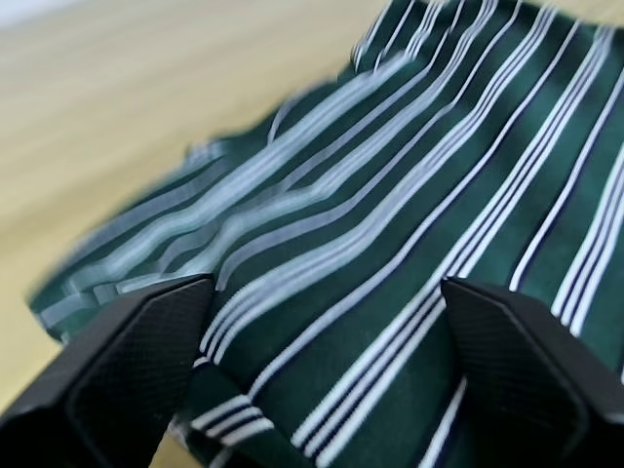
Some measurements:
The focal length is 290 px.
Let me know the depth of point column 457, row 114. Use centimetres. About 17.1 centimetres.
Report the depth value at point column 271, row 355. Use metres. Around 0.095 metres.
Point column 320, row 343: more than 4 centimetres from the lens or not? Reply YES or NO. YES
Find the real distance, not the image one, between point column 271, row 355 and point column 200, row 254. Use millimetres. I get 56 millimetres.
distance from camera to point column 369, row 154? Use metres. Somewhere near 0.157 metres.
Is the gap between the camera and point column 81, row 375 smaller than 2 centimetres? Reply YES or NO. NO
